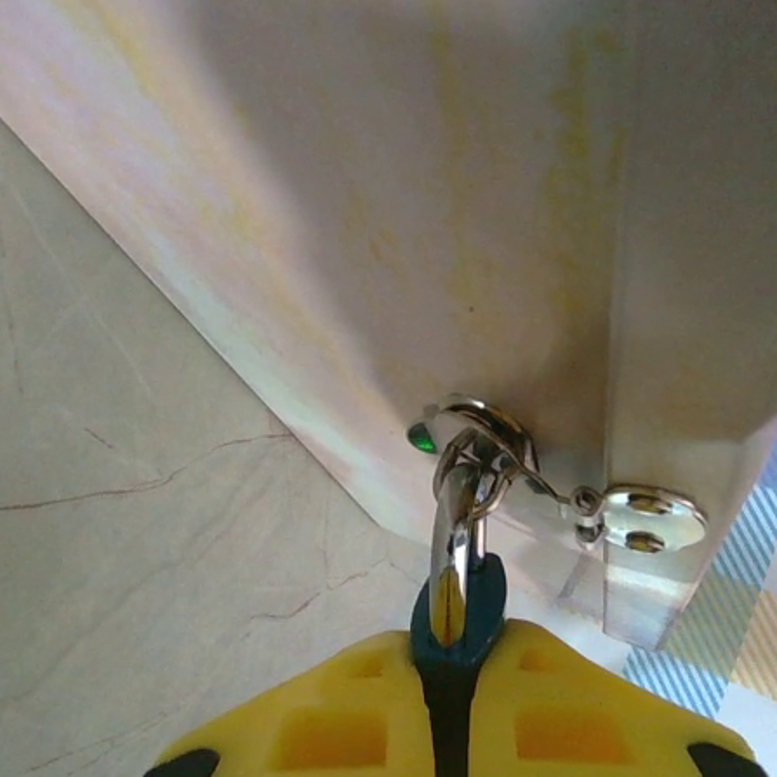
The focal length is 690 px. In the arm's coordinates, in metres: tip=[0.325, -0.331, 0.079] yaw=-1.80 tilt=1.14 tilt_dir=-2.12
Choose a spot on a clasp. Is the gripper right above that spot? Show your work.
Clasp: at (480, 425)
Where the gripper would land: (131, 527)
Error right in the image ≈ 0.014 m
Error up in the image ≈ 0.034 m
Image right, in the arm's axes = (cos(yaw), sin(yaw)) = (cos(-1.80), sin(-1.80)) = (-0.227, -0.974)
Image up, in the arm's axes = (-sin(yaw), cos(yaw)) = (0.974, -0.227)
Move = error right × image right + error up × image up = 0.014 × (-0.227, -0.974) + 0.034 × (0.974, -0.227) = (0.030, -0.021) m
New position = tip + move = (0.325, -0.331) + (0.030, -0.021) = (0.355, -0.352) m
Length of the move = √(0.030² + (-0.021)²) = 0.037 m
Lined up (within 0.02 m)? 0.037 ≥ 0.02, so no
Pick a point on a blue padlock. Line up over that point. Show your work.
Blue padlock: at (463, 605)
Where the gripper would land: (131, 527)
Error right in the image ≈ 0.002 m
Error up in the image ≈ 0.015 m (measured parallel to the ground, though from here the point appears below the landing spot)
Image right, in the arm's axes = (cos(yaw), sin(yaw)) = (cos(-1.80), sin(-1.80)) = (-0.227, -0.974)
Image up, in the arm's axes = (-sin(yaw), cos(yaw)) = (0.974, -0.227)
Move = error right × image right + error up × image up = 0.002 × (-0.227, -0.974) + 0.015 × (0.974, -0.227) = (0.014, -0.005) m
New position = tip + move = (0.325, -0.331) + (0.014, -0.005) = (0.339, -0.336) m
Length of the move = √(0.014² + (-0.005)²) = 0.015 m
Lined up to begin with (within 0.02 m)? 0.015 < 0.02, so yes
